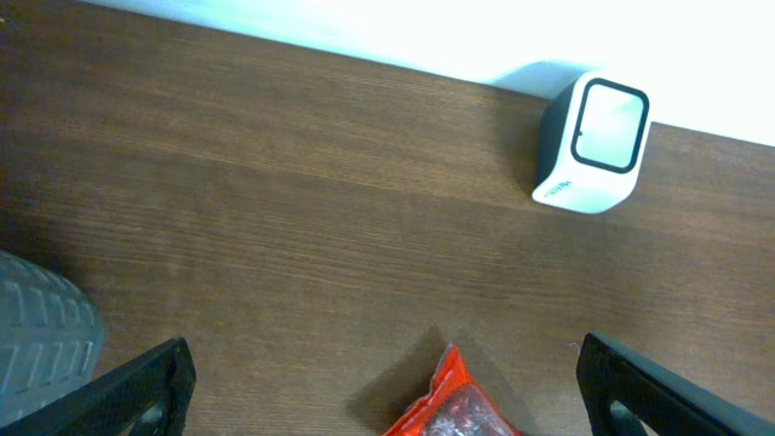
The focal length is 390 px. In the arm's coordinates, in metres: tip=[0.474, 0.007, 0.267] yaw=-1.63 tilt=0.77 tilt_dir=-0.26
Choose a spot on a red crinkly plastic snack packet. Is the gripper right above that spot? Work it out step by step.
Red crinkly plastic snack packet: at (455, 412)
Spot straight below the gripper: (329, 345)
Gap right in the picture ≈ 0.106 m
Gap up in the picture ≈ -0.054 m
Picture right, in the arm's axes = (cos(yaw), sin(yaw)) = (cos(-1.63), sin(-1.63)) = (-0.059, -0.998)
Picture up, in the arm's axes = (-sin(yaw), cos(yaw)) = (0.998, -0.059)
Move = gap right × picture right + gap up × picture up = 0.106 × (-0.059, -0.998) + (-0.054) × (0.998, -0.059) = (-0.060, -0.103) m
Target = tip + move = (0.474, 0.007) + (-0.060, -0.103) = (0.414, -0.096) m
Distance to move = √((-0.060)² + (-0.103)²) = 0.119 m
Lined up (within 0.02 m)? 0.119 ≥ 0.02, so no
